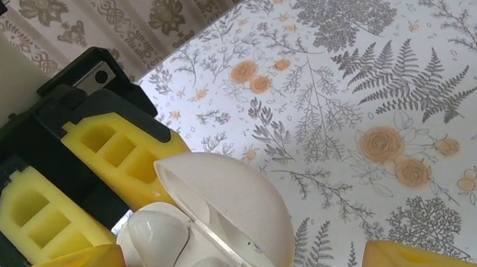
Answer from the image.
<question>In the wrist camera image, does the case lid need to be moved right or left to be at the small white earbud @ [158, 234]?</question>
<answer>left</answer>
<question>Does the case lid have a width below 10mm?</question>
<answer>no</answer>
